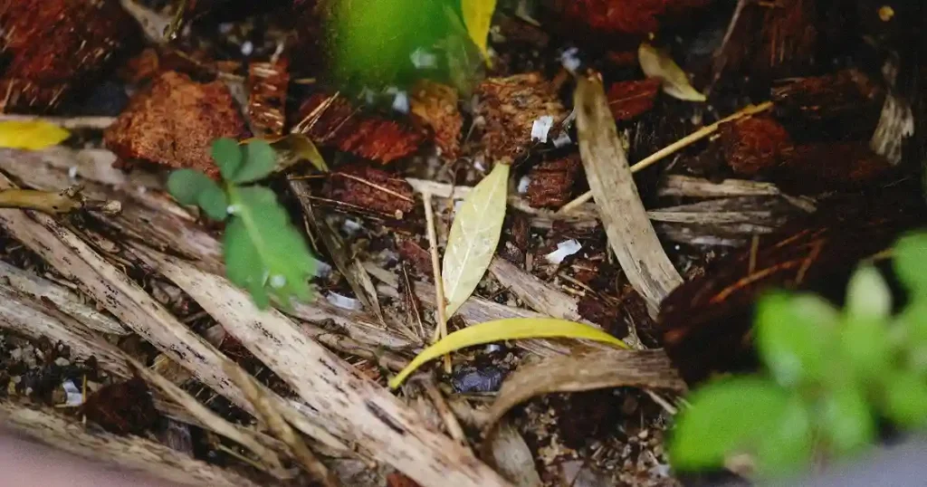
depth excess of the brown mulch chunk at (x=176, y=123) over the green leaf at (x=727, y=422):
6.6 cm
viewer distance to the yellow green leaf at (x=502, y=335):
32.0 cm
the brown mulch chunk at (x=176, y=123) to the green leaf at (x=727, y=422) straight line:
18.4 cm
